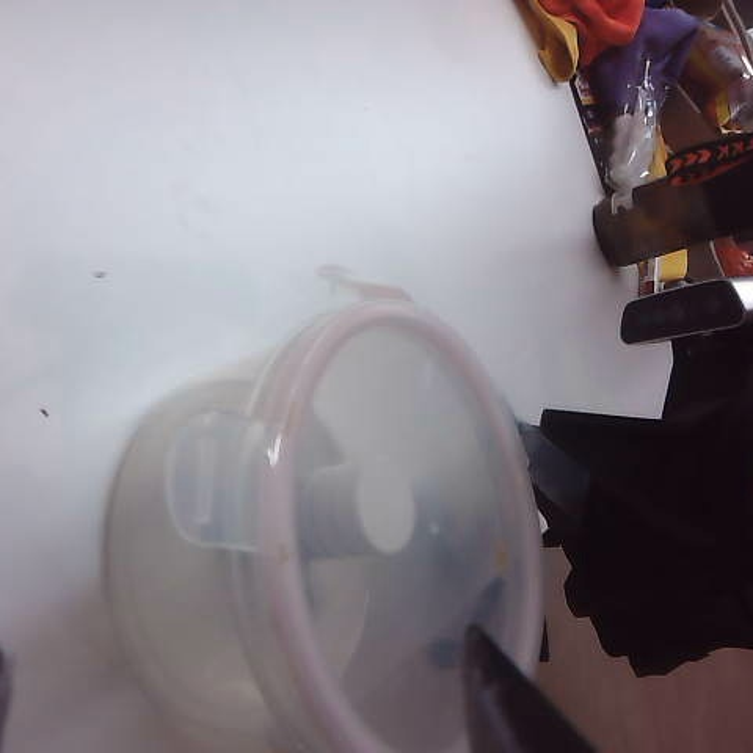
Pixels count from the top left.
how far forward must the claw go to be level with the bottle at pixel (x=367, y=509)
Tell me briefly. Answer: Roughly 4.8 inches.
What lateral offset separates the bottle at pixel (x=367, y=509) from the gripper's fingertips? Tell me briefly. Answer: Approximately 1.2 inches right.
